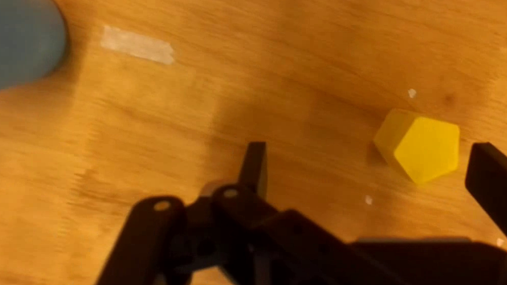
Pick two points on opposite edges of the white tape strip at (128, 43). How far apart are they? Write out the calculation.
True span ≈ 4.5 cm
Edge pixels: (100, 36), (173, 54)
Span in pixels = √((173 − 100)² + (54 − 36)²) = 75 px
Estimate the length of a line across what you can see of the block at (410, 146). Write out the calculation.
True span ≈ 5.5 cm
Edge pixels: (374, 136), (458, 160)
Span in pixels = √((458 − 374)² + (160 − 136)²) = 87 px
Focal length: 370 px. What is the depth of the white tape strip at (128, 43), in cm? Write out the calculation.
Depth = focal length × true span ÷ span in pixels = 370 × 4.5 ÷ 75 = 22.2 cm
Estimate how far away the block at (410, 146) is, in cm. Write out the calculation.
Depth = focal length × true span ÷ span in pixels = 370 × 5.5 ÷ 87 = 23.4 cm
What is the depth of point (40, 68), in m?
0.200
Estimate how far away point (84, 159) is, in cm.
24.3
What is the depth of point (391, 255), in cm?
9.0
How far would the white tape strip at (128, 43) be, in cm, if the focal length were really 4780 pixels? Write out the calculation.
Depth = focal length × true span ÷ span in pixels = 4780 × 4.5 ÷ 75 = 286.8 cm
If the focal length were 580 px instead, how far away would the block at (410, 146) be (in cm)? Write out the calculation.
Depth = focal length × true span ÷ span in pixels = 580 × 5.5 ÷ 87 = 36.7 cm
